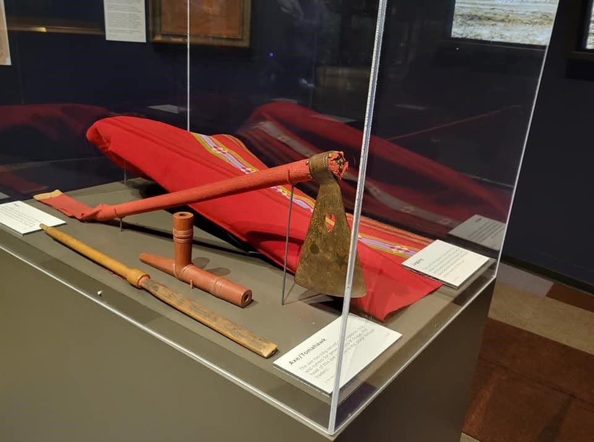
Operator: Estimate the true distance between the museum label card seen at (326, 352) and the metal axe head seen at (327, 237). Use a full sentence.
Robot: Taking depth into account, the museum label card seen at (326, 352) and the metal axe head seen at (327, 237) are 0.5ft apart.
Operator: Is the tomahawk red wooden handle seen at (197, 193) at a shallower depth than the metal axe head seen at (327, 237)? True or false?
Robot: false
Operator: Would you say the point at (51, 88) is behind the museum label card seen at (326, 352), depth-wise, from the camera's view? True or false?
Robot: true
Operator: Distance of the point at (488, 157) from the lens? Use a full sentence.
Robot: The point at (488, 157) lies at roughly 4.7ft from the camera.
